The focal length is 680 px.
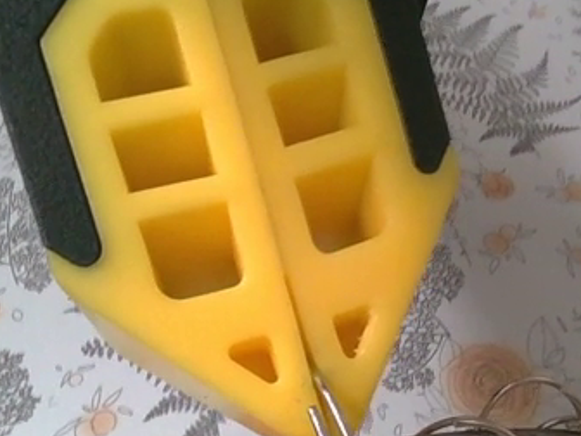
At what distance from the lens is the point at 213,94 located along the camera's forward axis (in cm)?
8.2

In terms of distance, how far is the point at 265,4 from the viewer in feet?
0.294

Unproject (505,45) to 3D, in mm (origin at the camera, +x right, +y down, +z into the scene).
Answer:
(139, -111, 430)

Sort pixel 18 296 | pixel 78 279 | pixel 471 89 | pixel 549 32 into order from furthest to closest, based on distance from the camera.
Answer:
pixel 549 32, pixel 471 89, pixel 18 296, pixel 78 279

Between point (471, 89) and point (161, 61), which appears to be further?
point (471, 89)

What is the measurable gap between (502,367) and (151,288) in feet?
0.812

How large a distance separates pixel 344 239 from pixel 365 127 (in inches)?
0.73

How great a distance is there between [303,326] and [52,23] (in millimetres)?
46

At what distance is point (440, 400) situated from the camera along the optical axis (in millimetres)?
285

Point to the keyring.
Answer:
[535,435]

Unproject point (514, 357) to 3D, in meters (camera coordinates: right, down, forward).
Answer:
(0.101, 0.063, 0.296)

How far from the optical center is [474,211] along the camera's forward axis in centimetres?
34.7

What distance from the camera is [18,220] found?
13.79 inches

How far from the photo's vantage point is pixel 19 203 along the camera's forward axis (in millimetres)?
356

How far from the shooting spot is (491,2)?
1.500ft

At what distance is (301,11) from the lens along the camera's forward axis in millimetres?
91

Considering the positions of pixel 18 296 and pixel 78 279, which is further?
pixel 18 296
